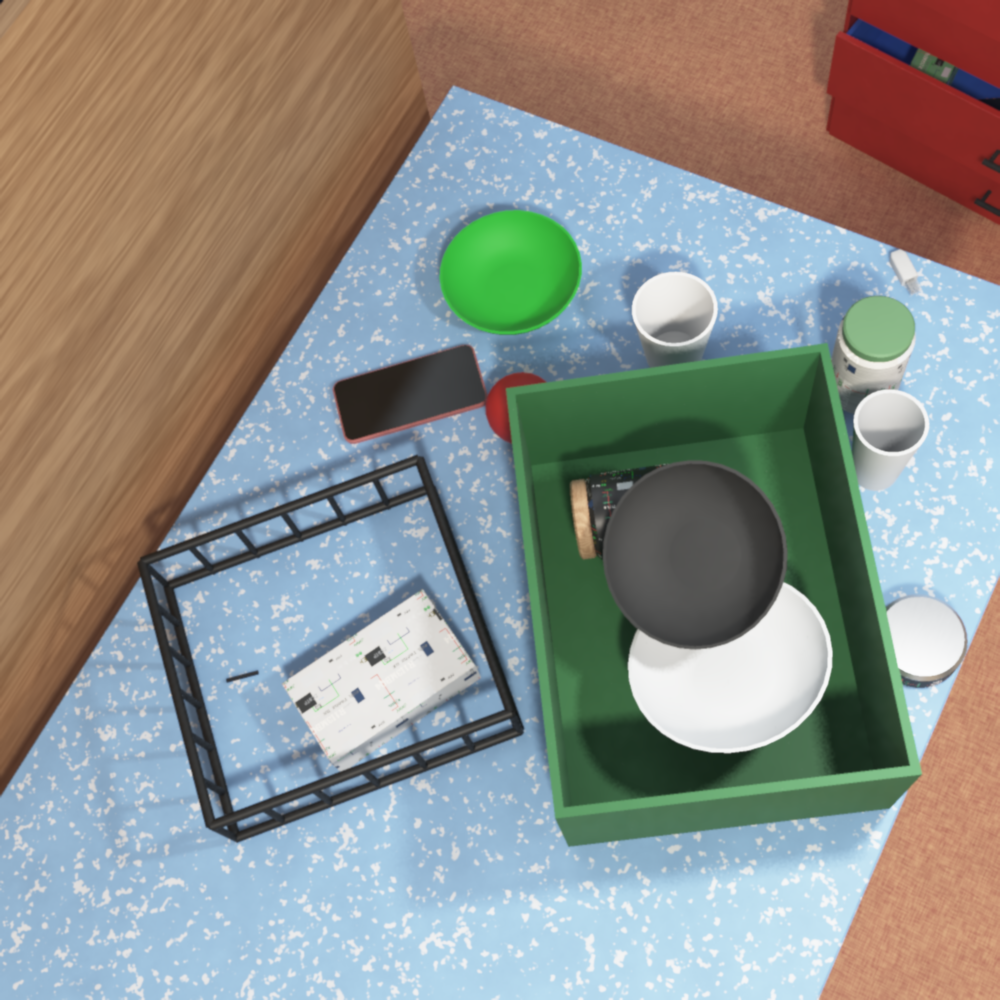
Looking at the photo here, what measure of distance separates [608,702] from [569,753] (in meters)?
0.06

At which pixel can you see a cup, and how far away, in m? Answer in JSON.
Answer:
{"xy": [886, 432], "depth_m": 1.354}

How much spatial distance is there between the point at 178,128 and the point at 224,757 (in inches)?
23.90

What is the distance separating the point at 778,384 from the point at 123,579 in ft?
2.45

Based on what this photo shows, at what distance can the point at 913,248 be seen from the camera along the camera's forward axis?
246.4 cm

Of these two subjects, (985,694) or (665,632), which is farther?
(985,694)

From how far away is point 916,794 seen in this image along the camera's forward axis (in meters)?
2.11

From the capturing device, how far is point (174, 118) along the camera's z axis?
125.3 cm

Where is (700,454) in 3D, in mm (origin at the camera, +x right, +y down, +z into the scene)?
(208, -47, 1407)

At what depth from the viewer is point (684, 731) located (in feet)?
3.99

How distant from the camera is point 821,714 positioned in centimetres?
129.3

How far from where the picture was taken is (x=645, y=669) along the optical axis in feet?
4.13

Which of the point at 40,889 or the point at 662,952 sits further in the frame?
the point at 40,889

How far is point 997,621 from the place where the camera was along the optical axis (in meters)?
2.19

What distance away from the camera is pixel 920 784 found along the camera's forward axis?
2112mm

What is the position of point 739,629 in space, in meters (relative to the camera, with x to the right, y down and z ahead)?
(0.211, 0.114, 1.196)

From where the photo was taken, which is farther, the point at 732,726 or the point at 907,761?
the point at 732,726

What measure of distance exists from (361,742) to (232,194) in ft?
1.88

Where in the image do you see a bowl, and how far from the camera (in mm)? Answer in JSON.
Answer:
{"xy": [695, 554], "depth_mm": 1241}
